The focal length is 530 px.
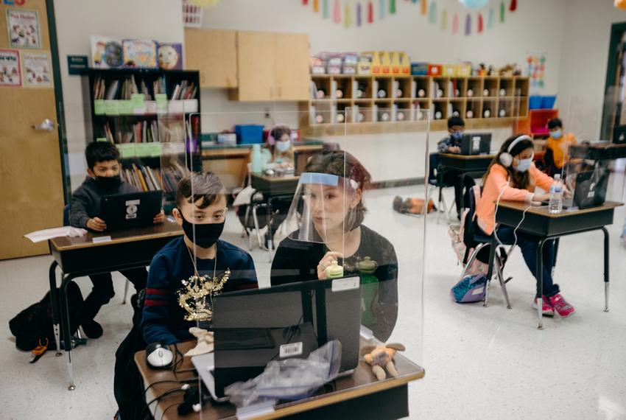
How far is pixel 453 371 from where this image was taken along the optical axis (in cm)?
280

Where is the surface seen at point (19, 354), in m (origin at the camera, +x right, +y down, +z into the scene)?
(-1.65, 0.81, 3.00)

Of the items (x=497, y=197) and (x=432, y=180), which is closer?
(x=497, y=197)

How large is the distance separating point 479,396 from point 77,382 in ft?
6.54

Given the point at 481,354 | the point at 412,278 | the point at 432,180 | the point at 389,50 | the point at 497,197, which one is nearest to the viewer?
the point at 412,278

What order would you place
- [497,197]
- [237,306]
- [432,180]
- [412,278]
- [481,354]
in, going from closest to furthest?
[237,306], [412,278], [481,354], [497,197], [432,180]

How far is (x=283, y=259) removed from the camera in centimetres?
180

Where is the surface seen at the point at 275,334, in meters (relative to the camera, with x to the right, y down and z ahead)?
(-0.09, 0.29, 1.24)

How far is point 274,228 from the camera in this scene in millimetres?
2193

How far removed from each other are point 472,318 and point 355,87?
4950 mm

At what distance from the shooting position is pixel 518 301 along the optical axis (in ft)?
12.4

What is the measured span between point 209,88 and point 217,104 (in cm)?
22

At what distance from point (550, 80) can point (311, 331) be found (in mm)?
10284

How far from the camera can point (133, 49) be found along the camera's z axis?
5.07m

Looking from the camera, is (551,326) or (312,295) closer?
(312,295)

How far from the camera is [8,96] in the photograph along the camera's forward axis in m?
4.55

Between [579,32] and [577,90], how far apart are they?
1.06 metres

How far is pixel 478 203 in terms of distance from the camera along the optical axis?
12.3 feet

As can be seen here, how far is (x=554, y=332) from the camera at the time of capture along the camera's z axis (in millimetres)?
3277

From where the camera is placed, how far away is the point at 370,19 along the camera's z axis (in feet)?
26.3

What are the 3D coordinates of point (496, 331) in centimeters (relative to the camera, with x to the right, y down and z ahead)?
(114, 76, 330)

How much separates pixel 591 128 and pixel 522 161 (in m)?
7.04

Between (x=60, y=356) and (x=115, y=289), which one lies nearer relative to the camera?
(x=60, y=356)
